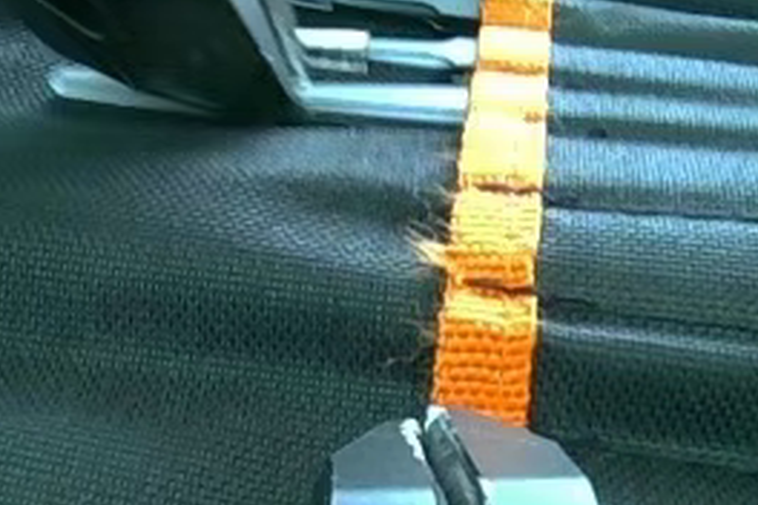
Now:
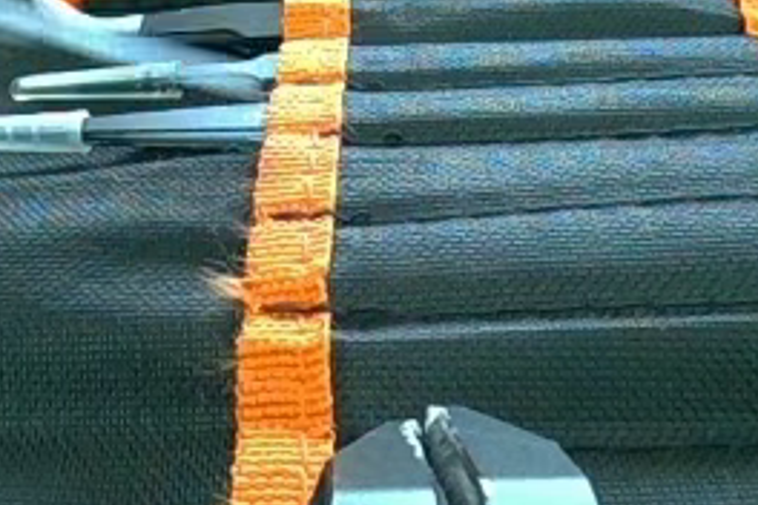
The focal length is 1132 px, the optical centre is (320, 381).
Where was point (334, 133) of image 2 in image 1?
[540, 119]
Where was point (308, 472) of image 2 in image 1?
hidden
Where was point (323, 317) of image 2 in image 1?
[528, 300]
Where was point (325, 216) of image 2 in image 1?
[533, 194]
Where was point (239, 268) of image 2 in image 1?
[443, 234]
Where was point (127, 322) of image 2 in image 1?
[324, 274]
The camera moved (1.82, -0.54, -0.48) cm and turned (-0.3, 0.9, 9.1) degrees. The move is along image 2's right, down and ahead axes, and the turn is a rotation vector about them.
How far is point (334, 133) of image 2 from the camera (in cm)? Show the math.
In image 1: (540, 119)
Lens distortion: small
With the camera's turn undone = (540, 119) rotated by (0.3, -0.9, -9.1) degrees = (477, 83)
Parallax in x = 477 - 334 = 143 px
Pixels from centre = 477 - 320 = 157 px
Depth = (focal length · move right - pixels from centre · move ahead) / parallax = (1132 · 1.82 - 157 · (-0.48)) / 143 = (2060.24 - (-75.36)) / 143 = 2135.6 / 143 = 14.9 cm
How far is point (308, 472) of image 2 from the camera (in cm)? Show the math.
In image 1: hidden, so can't triangulate
Depth by eye ≈ 11.4 cm
